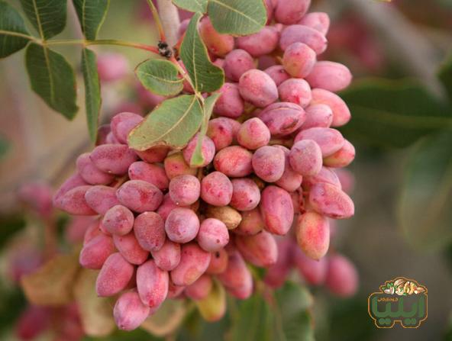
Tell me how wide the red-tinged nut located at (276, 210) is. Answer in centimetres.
About 1.4 centimetres
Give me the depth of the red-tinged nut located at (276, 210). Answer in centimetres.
About 43.0 centimetres
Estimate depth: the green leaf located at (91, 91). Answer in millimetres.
About 459 millimetres
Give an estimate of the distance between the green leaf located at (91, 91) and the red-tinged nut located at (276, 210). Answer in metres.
About 0.106 metres
